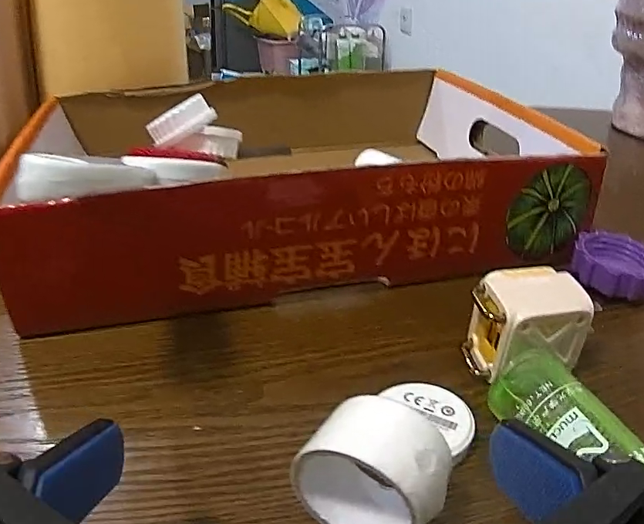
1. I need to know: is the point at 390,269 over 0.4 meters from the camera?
No
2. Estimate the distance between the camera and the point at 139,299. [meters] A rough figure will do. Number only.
0.26
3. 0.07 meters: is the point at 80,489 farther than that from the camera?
Yes
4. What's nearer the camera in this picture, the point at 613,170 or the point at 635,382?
point at 635,382
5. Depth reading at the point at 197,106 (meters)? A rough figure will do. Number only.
0.31
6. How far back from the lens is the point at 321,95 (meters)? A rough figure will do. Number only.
0.47
